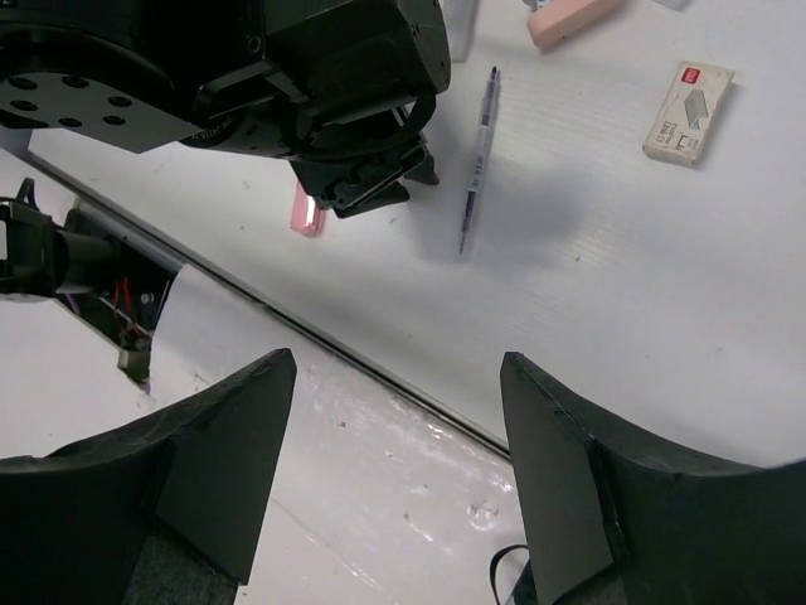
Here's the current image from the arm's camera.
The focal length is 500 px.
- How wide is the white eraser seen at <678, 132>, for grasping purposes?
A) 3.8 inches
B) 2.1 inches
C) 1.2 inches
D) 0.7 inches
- C) 1.2 inches
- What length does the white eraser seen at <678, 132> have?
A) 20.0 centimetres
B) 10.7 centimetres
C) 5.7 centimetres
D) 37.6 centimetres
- C) 5.7 centimetres
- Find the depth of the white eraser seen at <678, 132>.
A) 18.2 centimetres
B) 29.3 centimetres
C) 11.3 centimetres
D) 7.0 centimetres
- B) 29.3 centimetres
